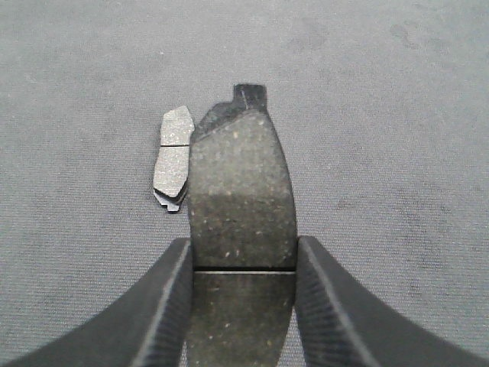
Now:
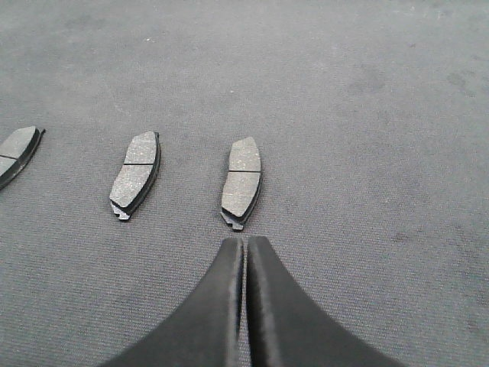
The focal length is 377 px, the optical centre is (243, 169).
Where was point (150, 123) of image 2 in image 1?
[69, 95]
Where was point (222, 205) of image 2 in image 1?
[155, 185]
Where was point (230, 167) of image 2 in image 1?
[162, 142]
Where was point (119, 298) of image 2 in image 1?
[42, 299]
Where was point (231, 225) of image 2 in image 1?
[165, 206]
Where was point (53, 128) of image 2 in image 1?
out of view
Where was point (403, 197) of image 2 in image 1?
[346, 162]
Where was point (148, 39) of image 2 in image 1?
out of view
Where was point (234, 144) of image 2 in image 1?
[165, 114]
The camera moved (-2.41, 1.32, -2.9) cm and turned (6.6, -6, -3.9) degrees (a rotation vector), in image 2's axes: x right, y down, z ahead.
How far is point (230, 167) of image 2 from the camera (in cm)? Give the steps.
Match in image 1: (162, 142)
Lens distortion: small
Without the rotation = (162, 142) rotated by (-6.6, 6, 3.9) degrees = (203, 182)
Shift in x = 203 - 230 = -27 px
Pixels from centre = 203 - 243 = -40 px
Depth = (focal length × move right - pixels from centre × move ahead) / shift = (377 × (-2.41) - (-40) × (-2.9)) / (-27) = (-908.57 - 116) / (-27) = -1024.57 / (-27) = 37.9 cm
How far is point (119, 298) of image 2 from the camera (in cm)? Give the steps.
Match in image 1: (42, 299)
Lens distortion: small
Without the rotation = (42, 299) rotated by (-6.6, 6, 3.9) degrees = (73, 329)
Shift in x = 73 - 119 = -46 px
Pixels from centre = 73 - 243 = -170 px
Depth = (focal length × move right - pixels from centre × move ahead) / shift = (377 × (-2.41) - (-170) × (-2.9)) / (-46) = (-908.57 - 493) / (-46) = -1401.57 / (-46) = 30.5 cm
